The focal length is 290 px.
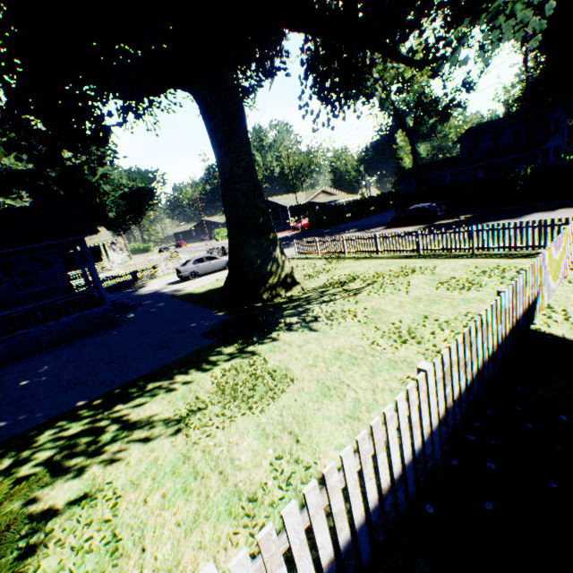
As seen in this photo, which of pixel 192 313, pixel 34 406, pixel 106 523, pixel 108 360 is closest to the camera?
pixel 106 523

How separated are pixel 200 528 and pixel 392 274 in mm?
11374

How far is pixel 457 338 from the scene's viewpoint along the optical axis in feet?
12.8

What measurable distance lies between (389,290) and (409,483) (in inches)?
320

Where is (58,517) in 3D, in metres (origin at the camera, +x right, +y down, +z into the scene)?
(-3.39, 3.43, 4.26)

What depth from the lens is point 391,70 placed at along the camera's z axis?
89.9 feet

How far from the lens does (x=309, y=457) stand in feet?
14.3

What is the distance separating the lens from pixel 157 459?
4.96 m

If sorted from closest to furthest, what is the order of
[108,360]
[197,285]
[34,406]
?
[34,406] < [108,360] < [197,285]

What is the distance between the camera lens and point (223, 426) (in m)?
5.34

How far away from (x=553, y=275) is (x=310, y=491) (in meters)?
8.88

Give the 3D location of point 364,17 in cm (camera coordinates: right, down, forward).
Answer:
(310, -1066, 1135)

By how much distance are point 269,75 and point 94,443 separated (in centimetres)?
1678

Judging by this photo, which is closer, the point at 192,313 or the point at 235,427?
the point at 235,427

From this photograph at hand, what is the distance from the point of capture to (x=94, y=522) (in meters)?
4.06

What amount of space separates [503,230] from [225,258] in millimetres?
18147

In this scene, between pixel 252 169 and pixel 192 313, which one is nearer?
pixel 252 169

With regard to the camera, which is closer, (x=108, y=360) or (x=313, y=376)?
(x=313, y=376)

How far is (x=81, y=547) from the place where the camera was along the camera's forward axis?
370cm

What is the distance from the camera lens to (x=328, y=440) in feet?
15.0

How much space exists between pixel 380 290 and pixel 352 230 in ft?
74.6

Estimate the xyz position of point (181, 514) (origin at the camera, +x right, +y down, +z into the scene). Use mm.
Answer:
(-1434, 3105, 3904)

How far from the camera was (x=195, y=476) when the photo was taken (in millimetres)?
4449
